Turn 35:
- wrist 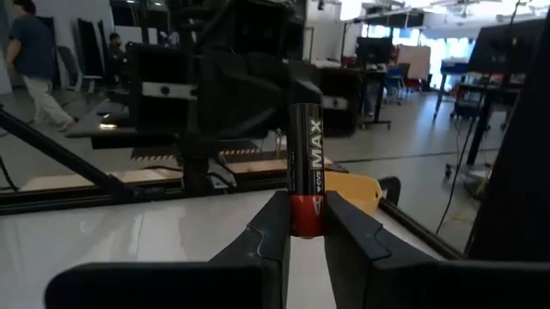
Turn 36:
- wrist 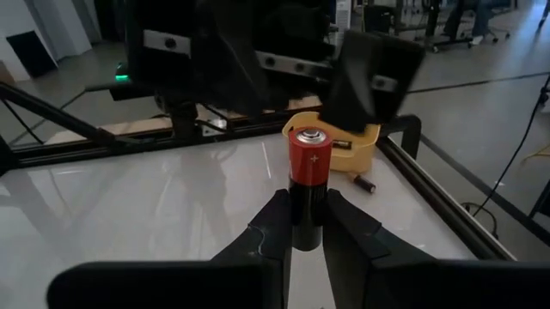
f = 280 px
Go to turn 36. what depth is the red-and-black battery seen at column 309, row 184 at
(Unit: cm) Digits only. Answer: 9.3
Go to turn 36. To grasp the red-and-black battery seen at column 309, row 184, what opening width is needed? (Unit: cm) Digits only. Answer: 1.3
